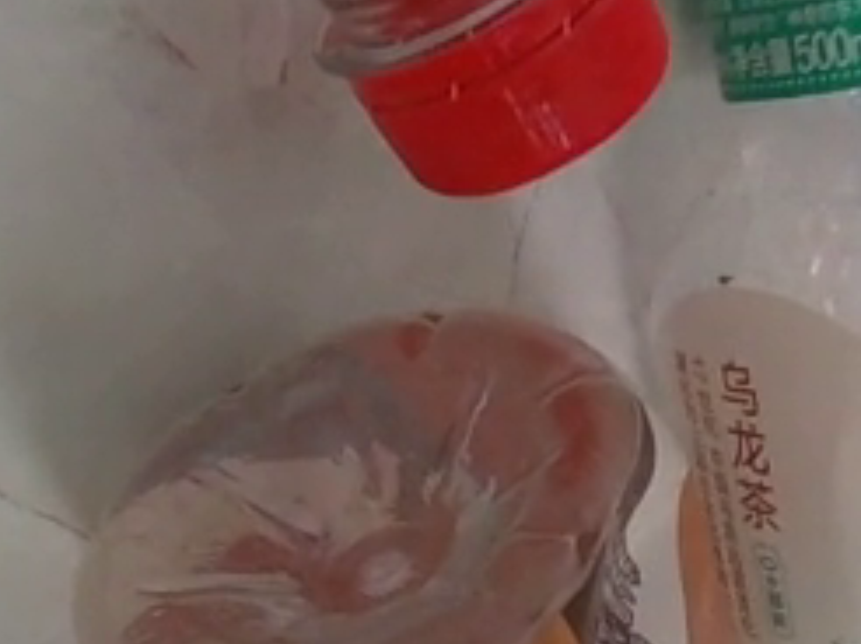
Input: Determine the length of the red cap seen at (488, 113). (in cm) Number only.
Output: 2.8
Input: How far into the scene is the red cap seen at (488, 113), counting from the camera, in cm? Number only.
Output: 12.5
